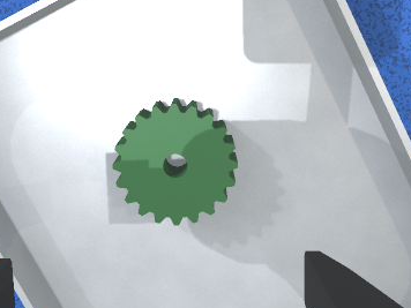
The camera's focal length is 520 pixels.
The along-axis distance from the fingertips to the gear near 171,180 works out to 3.9 inches.
